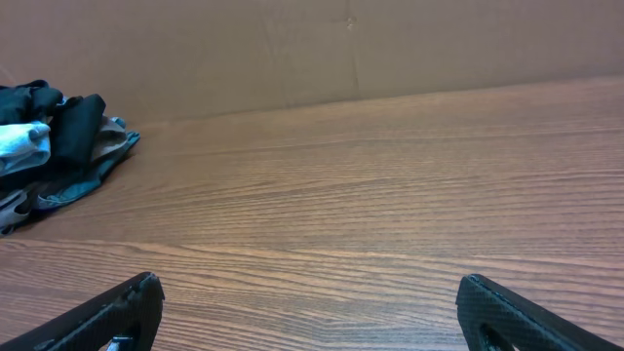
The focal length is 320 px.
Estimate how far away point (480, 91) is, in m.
0.542
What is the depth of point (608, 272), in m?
0.247
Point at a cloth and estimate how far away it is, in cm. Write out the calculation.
Location: (24, 139)
Edge pixels: (23, 123), (25, 168)
Apparent span = √((25 - 23)² + (168 - 123)²) = 45 px
Physical span ≈ 6.4 cm
Distance from the camera = focal length · physical span / apparent span = 320 · 6.4 / 45 = 45.5 cm
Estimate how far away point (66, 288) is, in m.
0.357
